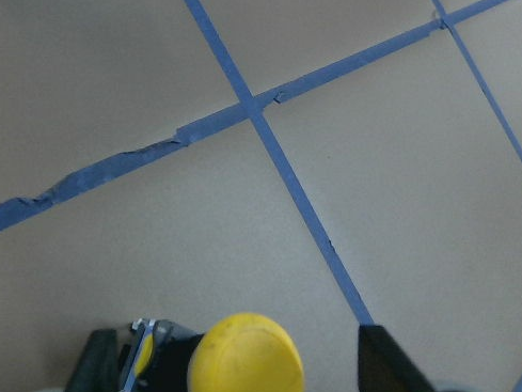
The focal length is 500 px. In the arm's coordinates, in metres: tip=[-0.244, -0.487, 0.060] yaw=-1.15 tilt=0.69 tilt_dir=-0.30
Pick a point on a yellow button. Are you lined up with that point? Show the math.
Yellow button: pixel (246, 372)
Going straight down, the gripper lands at: (235, 346)
Offset right in the picture ≈ -0.009 m (measured in the arm's xy plane; from this camera angle, the point appears right of the landing spot)
Offset up in the picture ≈ -0.008 m
Picture right, in the arm's axes = (cos(yaw), sin(yaw)) = (cos(-1.15), sin(-1.15)) = (0.408, -0.913)
Picture up, in the arm's axes = (-sin(yaw), cos(yaw)) = (0.913, 0.408)
Move = offset right * picture right + offset up * picture up = -0.009 * (0.408, -0.913) + (-0.008) * (0.913, 0.408) = (-0.011, 0.005) m
Target = tip + move = (-0.244, -0.487) + (-0.011, 0.005) = (-0.255, -0.482) m
Length of the move = sqrt((-0.011)^2 + 0.005^2) = 0.012 m
Lined up (within 0.02 m)? 0.012 < 0.02, so yes
